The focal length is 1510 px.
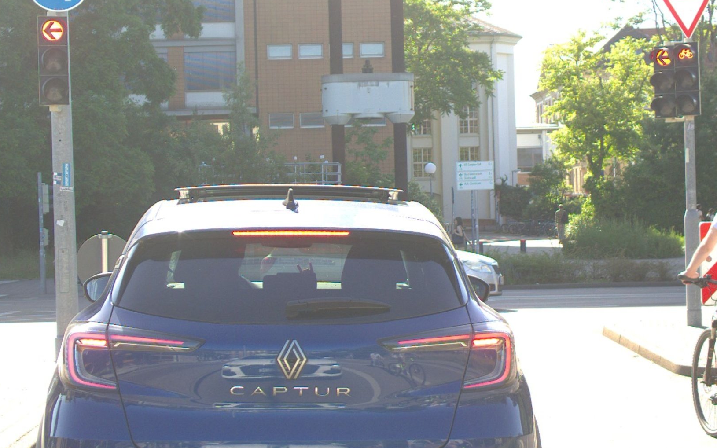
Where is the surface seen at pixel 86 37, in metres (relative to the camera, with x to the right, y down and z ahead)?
(-9.81, -6.68, 54.24)

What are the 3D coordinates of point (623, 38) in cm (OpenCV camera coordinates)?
(1244, -865, 7082)

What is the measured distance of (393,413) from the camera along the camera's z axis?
4.93m

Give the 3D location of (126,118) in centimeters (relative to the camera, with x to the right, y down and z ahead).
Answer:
(-812, -368, 5267)

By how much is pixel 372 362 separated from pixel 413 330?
0.60 ft

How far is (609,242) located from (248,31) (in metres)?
34.4

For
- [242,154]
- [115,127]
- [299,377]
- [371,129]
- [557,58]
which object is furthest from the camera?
[557,58]

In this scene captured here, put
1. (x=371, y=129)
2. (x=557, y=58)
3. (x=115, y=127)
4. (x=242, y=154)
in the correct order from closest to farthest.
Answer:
(x=242, y=154) → (x=115, y=127) → (x=371, y=129) → (x=557, y=58)

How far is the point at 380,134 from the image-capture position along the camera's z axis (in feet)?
224

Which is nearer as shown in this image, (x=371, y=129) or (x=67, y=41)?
(x=67, y=41)

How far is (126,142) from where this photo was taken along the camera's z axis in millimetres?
54371

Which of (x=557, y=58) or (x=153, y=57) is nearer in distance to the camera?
(x=153, y=57)

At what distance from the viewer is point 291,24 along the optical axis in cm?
7945

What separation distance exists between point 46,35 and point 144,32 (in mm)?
3948

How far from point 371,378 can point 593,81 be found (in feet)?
239

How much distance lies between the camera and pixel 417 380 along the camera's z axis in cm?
491

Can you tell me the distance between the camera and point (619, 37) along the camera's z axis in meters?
69.2

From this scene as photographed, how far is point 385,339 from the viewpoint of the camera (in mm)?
4914

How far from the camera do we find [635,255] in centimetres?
4036

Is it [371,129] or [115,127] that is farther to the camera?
[371,129]

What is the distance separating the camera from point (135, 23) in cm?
5563

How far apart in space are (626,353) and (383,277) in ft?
36.4

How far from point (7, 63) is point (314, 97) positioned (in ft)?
99.2
